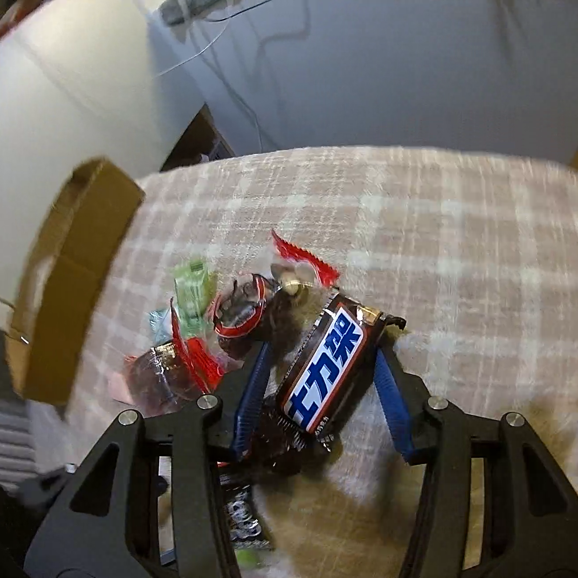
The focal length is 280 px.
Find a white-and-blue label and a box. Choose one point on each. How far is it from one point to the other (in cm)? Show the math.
White-and-blue label: at (327, 368), depth ~ 10.5 cm
Box: at (89, 217), depth ~ 17.8 cm
Offset across the image ~ 22.8 cm
Depth offset = 17.8 - 10.5 = 7.3 cm
Straight-line distance = sqrt(offset across the image**2 + depth offset**2) = sqrt(22.8**2 + 7.3**2) = 23.9 cm
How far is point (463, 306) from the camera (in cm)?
11.9
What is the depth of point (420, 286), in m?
0.129
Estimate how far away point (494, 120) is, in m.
0.434
